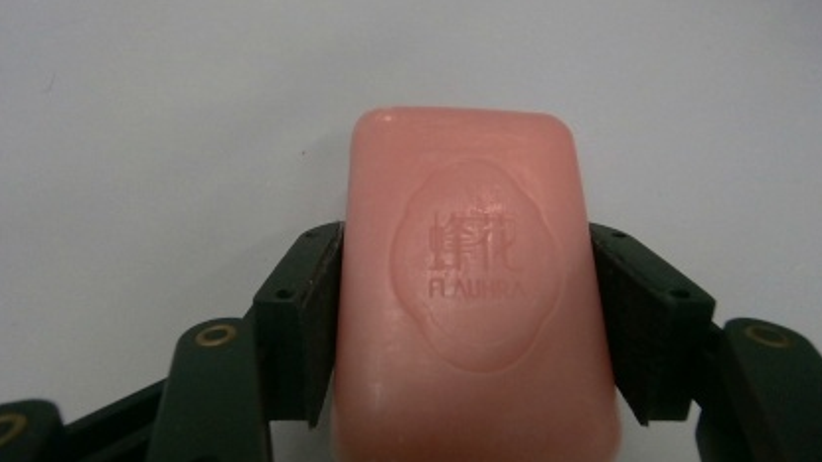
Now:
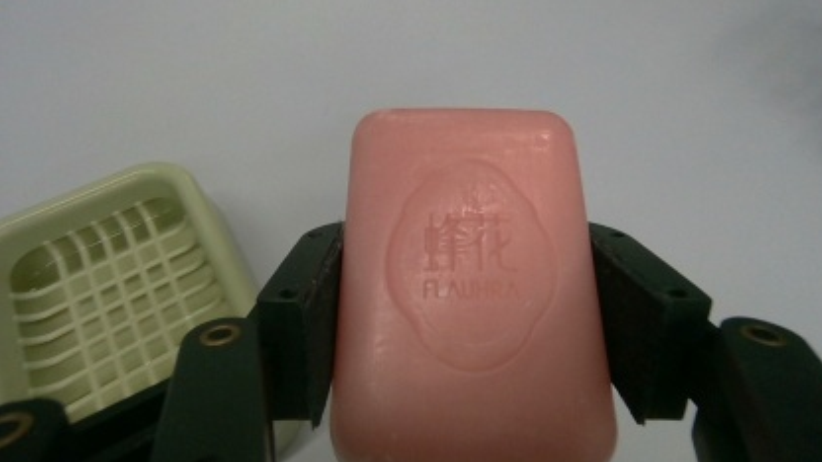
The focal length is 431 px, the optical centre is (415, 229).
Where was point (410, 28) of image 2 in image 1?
out of view
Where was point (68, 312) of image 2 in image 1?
out of view
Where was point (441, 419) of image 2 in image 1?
moved
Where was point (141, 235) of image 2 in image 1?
out of view
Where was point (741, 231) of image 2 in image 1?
[795, 287]
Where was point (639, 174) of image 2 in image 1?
[613, 183]
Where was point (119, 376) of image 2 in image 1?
out of view
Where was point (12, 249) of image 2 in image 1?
out of view
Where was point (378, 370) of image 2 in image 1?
moved
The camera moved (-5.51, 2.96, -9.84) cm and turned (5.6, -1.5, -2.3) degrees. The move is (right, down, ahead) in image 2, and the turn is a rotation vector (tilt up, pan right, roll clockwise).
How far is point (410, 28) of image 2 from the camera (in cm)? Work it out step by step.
In image 1: out of view, so can't triangulate
Depth by eye ≈ 27.0 cm
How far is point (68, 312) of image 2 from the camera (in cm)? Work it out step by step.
In image 1: out of view, so can't triangulate
Depth by eye ≈ 16.1 cm
